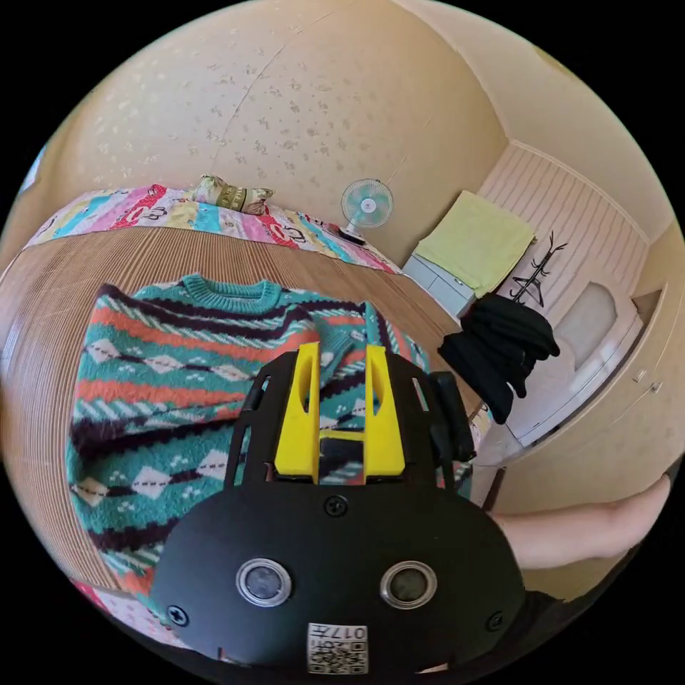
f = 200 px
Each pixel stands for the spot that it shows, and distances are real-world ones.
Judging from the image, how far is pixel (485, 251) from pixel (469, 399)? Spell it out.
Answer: eight feet
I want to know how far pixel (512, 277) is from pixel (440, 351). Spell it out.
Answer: nine feet
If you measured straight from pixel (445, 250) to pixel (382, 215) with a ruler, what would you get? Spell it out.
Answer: four feet
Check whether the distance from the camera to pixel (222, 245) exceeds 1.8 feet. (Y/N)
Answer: Y
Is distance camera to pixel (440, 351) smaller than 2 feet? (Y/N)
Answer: N
